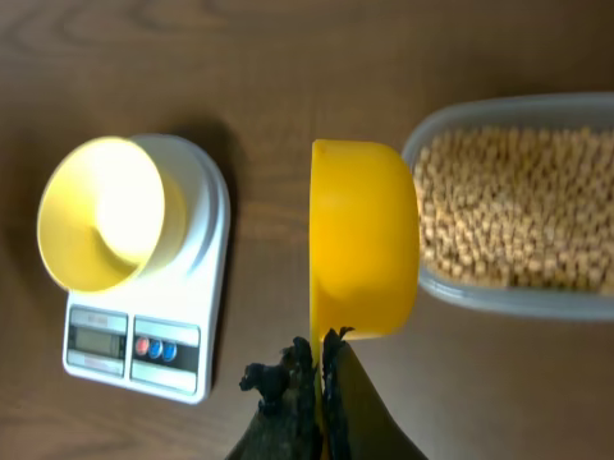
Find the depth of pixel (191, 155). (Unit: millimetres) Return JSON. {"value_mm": 351}
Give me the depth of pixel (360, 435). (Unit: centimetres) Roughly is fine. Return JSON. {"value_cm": 6}
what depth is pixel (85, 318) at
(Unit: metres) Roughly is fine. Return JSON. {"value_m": 0.37}
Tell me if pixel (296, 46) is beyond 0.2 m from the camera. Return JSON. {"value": true}
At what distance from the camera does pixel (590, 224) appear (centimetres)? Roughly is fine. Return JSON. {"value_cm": 24}
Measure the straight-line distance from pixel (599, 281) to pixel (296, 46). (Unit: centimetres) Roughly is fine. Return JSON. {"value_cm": 30}
